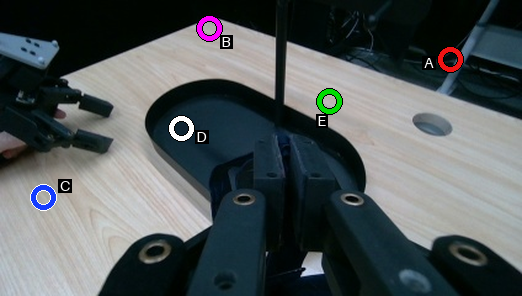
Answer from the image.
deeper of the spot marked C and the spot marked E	the spot marked E
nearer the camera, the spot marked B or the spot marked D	the spot marked D
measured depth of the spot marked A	62.6 in
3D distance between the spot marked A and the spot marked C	77.8 in
